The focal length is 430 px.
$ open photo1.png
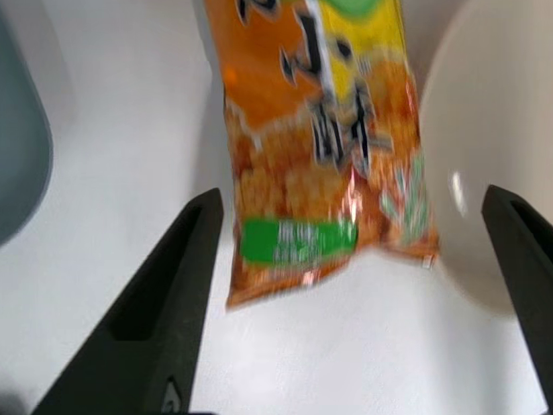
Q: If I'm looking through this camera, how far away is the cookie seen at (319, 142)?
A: 0.156 meters.
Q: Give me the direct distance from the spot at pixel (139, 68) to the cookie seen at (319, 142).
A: 0.085 meters.
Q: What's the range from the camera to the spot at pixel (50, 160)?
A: 0.183 meters.
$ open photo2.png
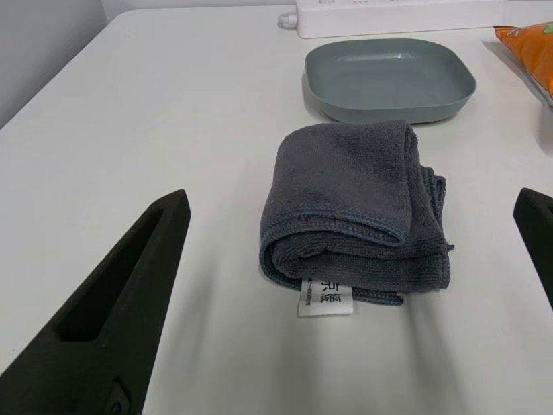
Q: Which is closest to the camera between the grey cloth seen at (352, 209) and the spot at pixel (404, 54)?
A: The grey cloth seen at (352, 209).
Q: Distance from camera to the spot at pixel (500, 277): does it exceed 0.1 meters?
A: Yes.
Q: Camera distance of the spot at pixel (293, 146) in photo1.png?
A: 0.161 meters.
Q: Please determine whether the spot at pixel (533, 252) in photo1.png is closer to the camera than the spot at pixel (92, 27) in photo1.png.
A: Yes.
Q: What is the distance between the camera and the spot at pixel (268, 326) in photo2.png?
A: 0.204 meters.
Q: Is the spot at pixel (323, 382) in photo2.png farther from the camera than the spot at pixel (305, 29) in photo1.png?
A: Yes.
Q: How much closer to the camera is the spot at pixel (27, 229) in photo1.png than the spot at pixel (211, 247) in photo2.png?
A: 0.064 meters.
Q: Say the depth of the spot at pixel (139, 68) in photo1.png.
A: 0.187 meters.
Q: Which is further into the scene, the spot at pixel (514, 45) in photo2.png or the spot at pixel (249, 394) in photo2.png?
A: The spot at pixel (514, 45) in photo2.png.
